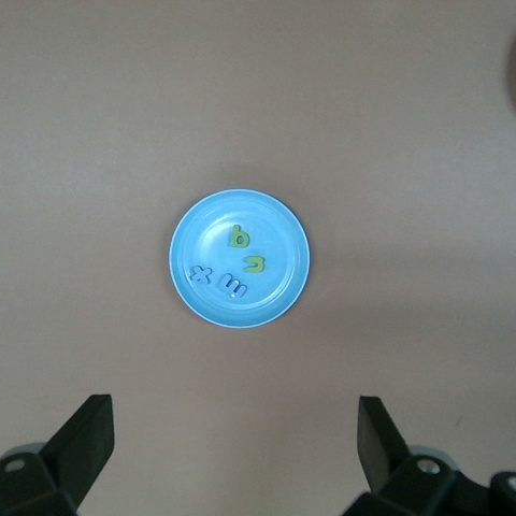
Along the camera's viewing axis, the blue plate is 61 cm out.
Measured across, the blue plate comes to 20 cm.
